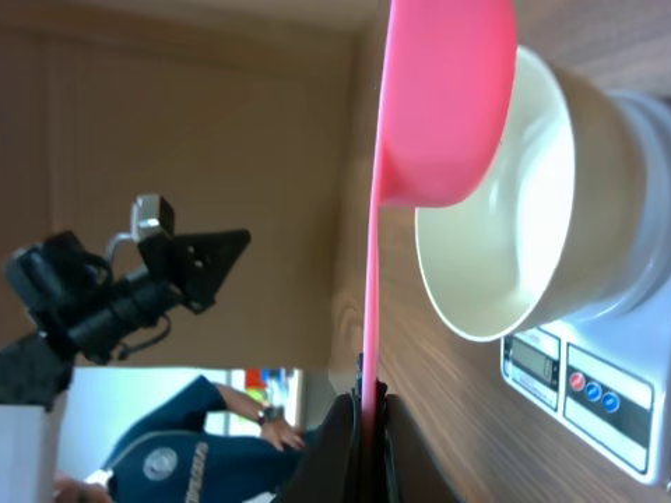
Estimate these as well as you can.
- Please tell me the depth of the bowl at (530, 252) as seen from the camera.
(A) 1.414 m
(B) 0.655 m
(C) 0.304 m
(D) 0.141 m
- C
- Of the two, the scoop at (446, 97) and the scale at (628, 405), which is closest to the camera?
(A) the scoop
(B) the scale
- A
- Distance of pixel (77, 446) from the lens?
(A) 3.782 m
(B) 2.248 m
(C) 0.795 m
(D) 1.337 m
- B
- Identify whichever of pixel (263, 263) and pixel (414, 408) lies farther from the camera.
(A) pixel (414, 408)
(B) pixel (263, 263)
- B
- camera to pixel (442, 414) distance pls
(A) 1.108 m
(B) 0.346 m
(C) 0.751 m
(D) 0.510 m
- D
